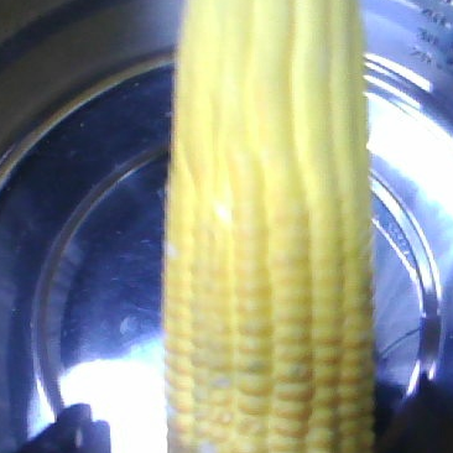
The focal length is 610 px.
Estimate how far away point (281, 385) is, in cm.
11.2
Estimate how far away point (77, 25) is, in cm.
17.9
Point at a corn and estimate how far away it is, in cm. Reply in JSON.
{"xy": [269, 314], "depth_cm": 11.1}
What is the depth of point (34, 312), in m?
0.195
